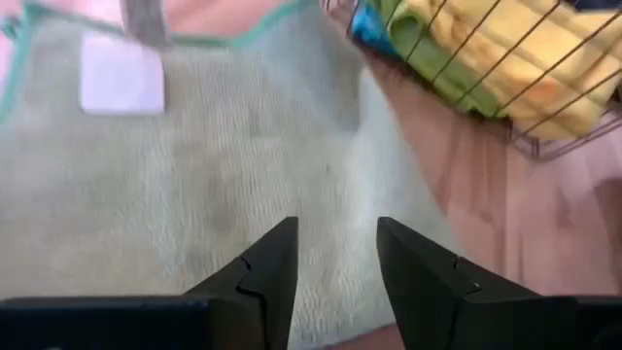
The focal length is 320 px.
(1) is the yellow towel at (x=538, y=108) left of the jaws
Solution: nope
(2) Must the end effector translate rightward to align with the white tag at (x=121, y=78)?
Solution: nope
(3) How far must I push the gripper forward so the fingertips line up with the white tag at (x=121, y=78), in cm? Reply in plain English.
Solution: Along where the gripper points, the separation between its tips and the white tag at (x=121, y=78) is 8.8 centimeters.
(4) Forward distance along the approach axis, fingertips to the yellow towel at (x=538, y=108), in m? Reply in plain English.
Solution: Along the tool axis, the yellow towel at (x=538, y=108) sits beyond the tool tip by 0.153 meters.
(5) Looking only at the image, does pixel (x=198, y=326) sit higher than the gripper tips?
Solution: Nope.
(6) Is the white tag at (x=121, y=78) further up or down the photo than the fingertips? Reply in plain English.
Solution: The white tag at (x=121, y=78) is further up in the photo.
